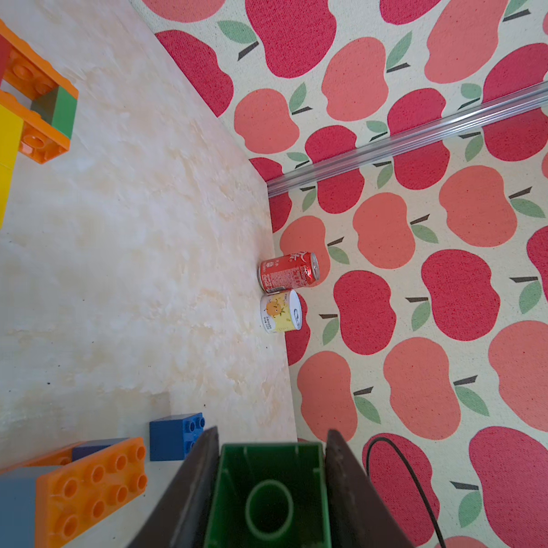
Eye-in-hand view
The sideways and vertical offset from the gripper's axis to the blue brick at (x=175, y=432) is 86mm to the left and 160mm down.
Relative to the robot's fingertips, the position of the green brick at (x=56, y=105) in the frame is higher.
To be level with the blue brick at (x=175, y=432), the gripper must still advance 122mm.
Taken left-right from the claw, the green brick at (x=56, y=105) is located 163mm to the left.
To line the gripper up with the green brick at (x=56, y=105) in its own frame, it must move 86mm up.
